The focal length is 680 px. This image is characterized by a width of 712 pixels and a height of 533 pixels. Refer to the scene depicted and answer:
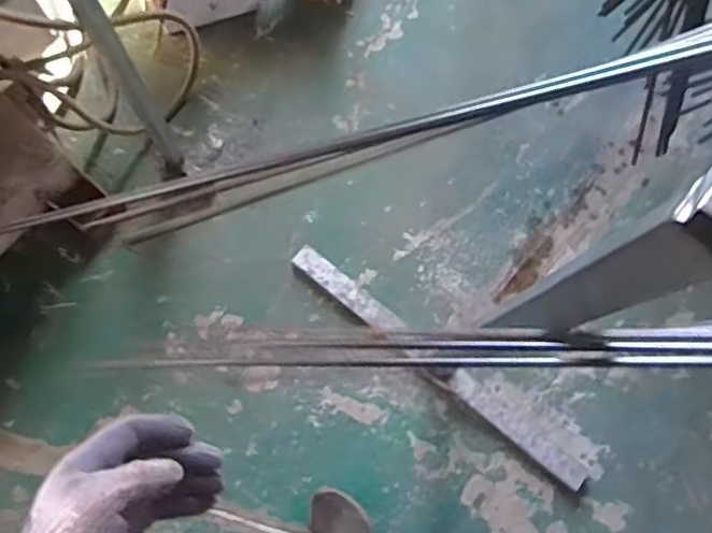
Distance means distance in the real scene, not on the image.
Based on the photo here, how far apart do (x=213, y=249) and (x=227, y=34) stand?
570 mm

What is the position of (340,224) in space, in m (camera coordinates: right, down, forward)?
(-0.037, -0.100, 1.605)

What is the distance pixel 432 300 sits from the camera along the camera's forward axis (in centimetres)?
159.1

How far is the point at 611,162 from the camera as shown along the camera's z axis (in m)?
1.688

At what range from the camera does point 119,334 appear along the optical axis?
5.051 feet

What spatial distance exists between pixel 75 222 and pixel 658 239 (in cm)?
134.3

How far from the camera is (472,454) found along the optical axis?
149.3 centimetres

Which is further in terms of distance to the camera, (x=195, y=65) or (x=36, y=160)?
(x=195, y=65)

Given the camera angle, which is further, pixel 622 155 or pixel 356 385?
pixel 622 155

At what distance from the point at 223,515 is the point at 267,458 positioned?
0.145 metres

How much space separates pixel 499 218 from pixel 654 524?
0.742m

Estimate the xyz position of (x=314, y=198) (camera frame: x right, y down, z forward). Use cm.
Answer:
(-9.7, -16.0, 160.3)

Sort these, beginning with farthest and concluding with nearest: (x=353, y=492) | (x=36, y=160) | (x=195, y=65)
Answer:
(x=195, y=65) → (x=353, y=492) → (x=36, y=160)

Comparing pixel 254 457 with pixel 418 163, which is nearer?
pixel 254 457

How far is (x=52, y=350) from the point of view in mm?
1512

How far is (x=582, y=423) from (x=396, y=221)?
2.043ft

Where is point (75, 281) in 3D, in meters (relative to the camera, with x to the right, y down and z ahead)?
(-0.629, 0.033, 1.536)

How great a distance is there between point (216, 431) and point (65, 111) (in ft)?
2.768

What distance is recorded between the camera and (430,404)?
150.6 centimetres

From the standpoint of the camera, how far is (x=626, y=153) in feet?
5.527

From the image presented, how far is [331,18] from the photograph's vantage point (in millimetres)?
1757

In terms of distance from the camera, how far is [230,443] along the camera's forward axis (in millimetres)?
1455

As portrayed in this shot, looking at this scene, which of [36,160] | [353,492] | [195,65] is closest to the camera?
[36,160]
